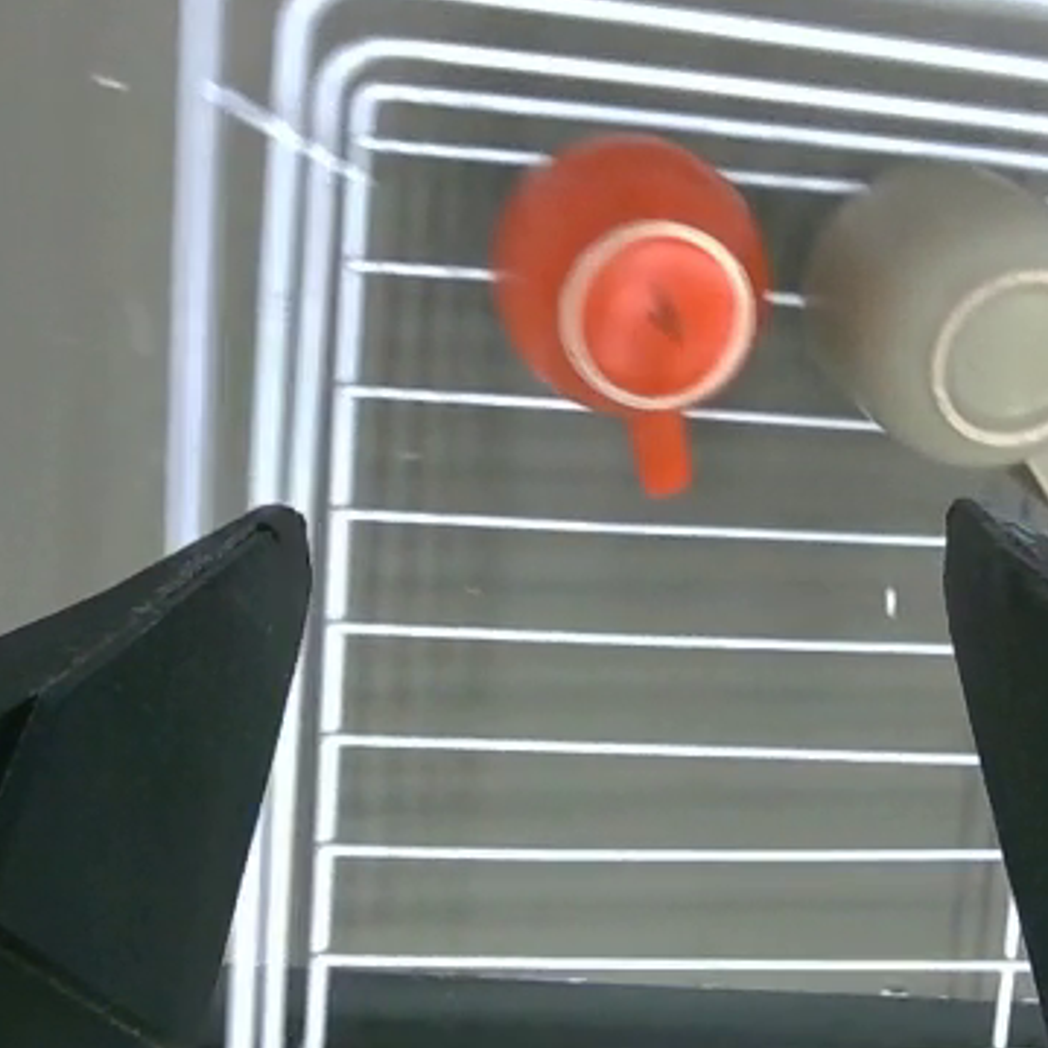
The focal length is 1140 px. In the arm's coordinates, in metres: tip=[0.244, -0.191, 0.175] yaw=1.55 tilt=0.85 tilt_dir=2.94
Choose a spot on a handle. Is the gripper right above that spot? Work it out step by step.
Handle: pixel (661, 433)
Spot straight below the gripper: (507, 434)
Offset right in the image ≈ 0.028 m
Offset up in the image ≈ 0.005 m
Image right, in the arm's axes = (cos(yaw), sin(yaw)) = (cos(1.55), sin(1.55)) = (0.021, 1.000)
Image up, in the arm's axes = (-sin(yaw), cos(yaw)) = (-1.000, 0.021)
Move = offset right * image right + offset up * image up = 0.028 * (0.021, 1.000) + 0.005 * (-1.000, 0.021) = (-0.004, 0.028) m
New position = tip + move = (0.244, -0.191) + (-0.004, 0.028) = (0.240, -0.163) m
Distance to move = sqrt((-0.004)^2 + 0.028^2) = 0.028 m
Lined up (within 0.02 m)? 0.028 >= 0.02, so no
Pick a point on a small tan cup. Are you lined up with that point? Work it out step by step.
Small tan cup: pixel (964, 307)
Spot straight below the gripper: (507, 434)
Offset right in the image ≈ 0.086 m
Offset up in the image ≈ 0.031 m
Image right, in the arm's axes = (cos(yaw), sin(yaw)) = (cos(1.55), sin(1.55)) = (0.021, 1.000)
Image up, in the arm's axes = (-sin(yaw), cos(yaw)) = (-1.000, 0.021)
Move = offset right * image right + offset up * image up = 0.086 * (0.021, 1.000) + 0.031 * (-1.000, 0.021) = (-0.029, 0.087) m
New position = tip + move = (0.244, -0.191) + (-0.029, 0.087) = (0.215, -0.104) m
Distance to move = sqrt((-0.029)^2 + 0.087^2) = 0.092 m
Lined up (within 0.02 m)? 0.092 >= 0.02, so no
